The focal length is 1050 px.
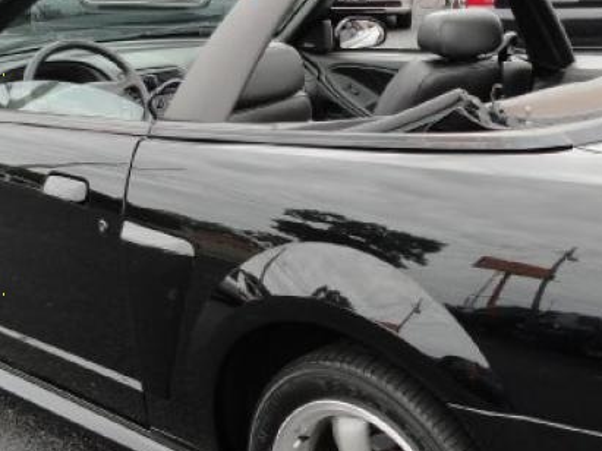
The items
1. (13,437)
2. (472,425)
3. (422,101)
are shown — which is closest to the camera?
(472,425)

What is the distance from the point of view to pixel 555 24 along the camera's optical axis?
3.41m

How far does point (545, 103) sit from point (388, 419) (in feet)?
2.81

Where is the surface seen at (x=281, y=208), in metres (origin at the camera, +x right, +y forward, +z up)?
(-0.03, 2.13, 0.03)

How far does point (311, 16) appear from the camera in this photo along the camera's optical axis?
3592 mm

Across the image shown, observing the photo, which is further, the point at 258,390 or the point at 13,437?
the point at 13,437

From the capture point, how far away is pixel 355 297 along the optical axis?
1948 mm

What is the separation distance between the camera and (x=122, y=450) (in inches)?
125

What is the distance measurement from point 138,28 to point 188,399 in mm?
2420

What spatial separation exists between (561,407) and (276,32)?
117 cm

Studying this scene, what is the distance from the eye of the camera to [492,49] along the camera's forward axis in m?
2.85

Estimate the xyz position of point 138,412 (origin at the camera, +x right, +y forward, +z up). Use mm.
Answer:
(-398, 2628, -465)

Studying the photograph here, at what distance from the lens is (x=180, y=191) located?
234 cm

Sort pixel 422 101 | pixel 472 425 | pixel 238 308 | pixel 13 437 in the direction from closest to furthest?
pixel 472 425 < pixel 238 308 < pixel 422 101 < pixel 13 437

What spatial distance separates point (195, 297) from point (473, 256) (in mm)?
736

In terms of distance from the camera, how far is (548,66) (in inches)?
136

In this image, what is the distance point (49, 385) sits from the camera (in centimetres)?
297

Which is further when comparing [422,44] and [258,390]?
[422,44]

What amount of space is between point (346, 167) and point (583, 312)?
0.62m

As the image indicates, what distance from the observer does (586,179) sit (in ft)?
5.75

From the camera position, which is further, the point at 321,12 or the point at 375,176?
the point at 321,12

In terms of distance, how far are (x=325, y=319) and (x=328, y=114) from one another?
163 cm

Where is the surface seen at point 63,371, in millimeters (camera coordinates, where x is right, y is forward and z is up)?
(-621, 2852, -391)
